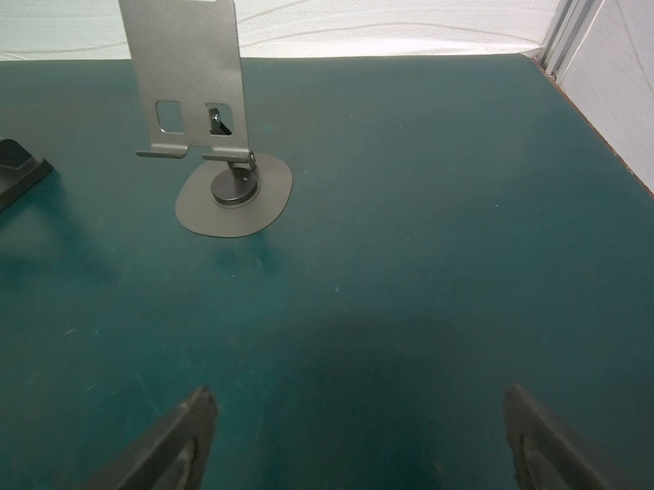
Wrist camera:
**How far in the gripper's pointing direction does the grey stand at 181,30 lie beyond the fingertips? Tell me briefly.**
Around 0.120 m forward.

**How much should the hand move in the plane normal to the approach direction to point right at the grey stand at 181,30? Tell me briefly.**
Go 0.090 m to the left and 0.108 m up.

